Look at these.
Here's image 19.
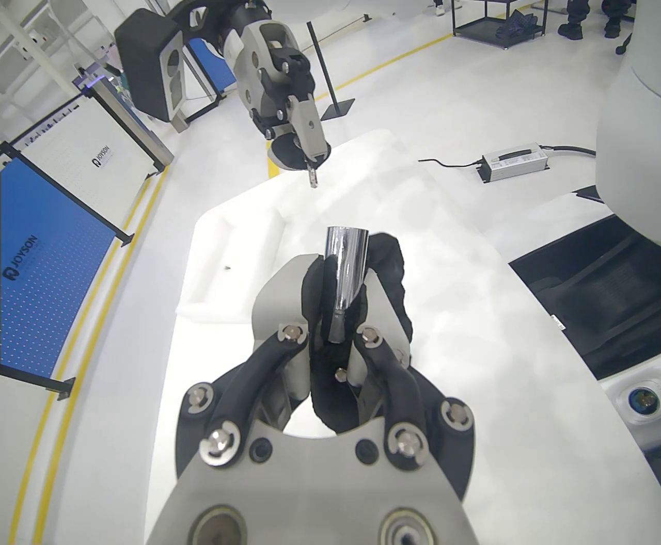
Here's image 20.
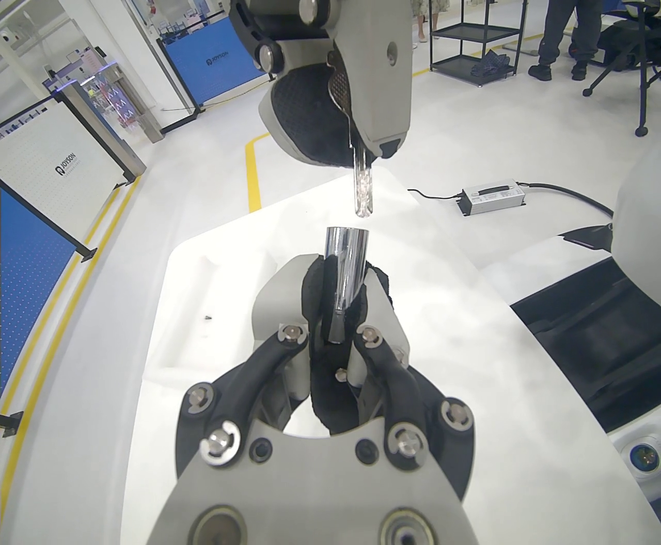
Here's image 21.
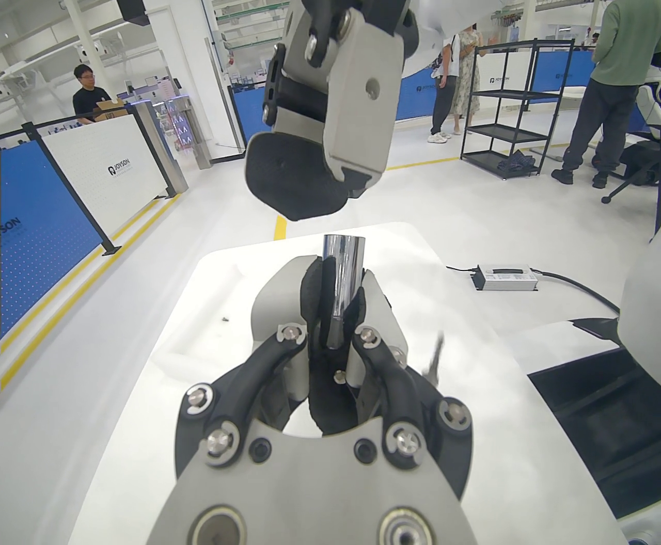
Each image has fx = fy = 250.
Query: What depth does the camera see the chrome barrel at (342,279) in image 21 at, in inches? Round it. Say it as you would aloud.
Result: four inches
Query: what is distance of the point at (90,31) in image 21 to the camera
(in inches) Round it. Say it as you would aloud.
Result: one hundred forty-four inches
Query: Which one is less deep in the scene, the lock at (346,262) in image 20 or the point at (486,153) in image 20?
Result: the lock at (346,262) in image 20
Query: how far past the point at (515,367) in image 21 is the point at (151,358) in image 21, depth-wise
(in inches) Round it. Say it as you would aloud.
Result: four inches
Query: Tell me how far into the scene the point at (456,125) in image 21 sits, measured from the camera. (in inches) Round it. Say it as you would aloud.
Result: one hundred forty-nine inches
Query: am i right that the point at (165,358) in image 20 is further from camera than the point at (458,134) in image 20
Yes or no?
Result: no
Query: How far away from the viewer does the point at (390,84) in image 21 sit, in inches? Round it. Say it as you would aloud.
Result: three inches
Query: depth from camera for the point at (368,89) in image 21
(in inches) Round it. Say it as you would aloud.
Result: three inches
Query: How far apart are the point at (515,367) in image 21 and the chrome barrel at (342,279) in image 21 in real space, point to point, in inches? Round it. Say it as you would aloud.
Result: fifteen inches
